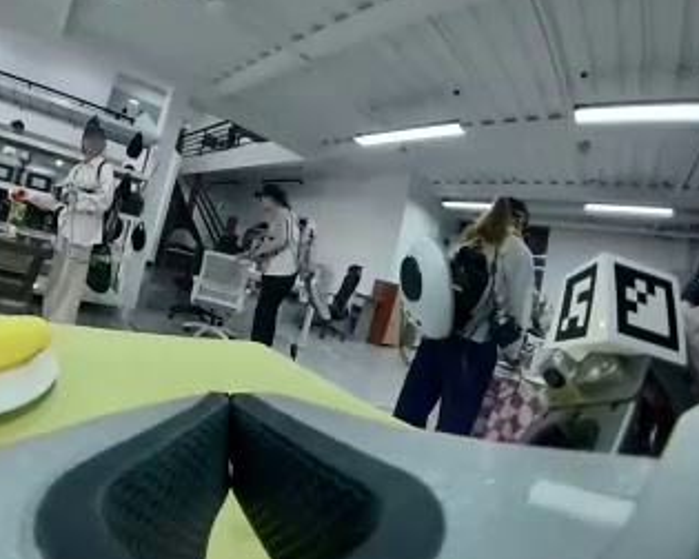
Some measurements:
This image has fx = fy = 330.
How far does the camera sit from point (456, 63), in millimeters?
2719
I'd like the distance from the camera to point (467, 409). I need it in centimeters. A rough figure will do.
156
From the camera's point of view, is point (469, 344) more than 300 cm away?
No.
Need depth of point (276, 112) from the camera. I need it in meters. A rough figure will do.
4.08
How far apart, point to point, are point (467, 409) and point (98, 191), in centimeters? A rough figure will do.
238
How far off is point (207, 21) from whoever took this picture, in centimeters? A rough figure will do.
224
